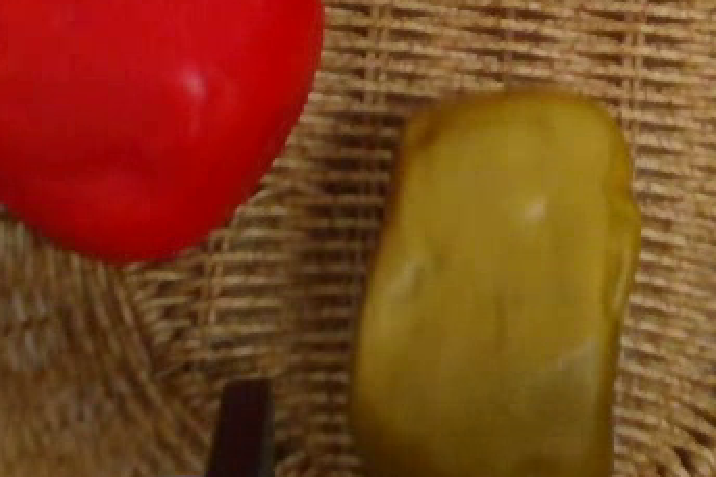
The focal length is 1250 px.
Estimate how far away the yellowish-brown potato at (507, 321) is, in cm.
23.3
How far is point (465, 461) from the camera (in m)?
0.233
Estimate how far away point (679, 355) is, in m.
0.283
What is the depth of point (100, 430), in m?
0.270
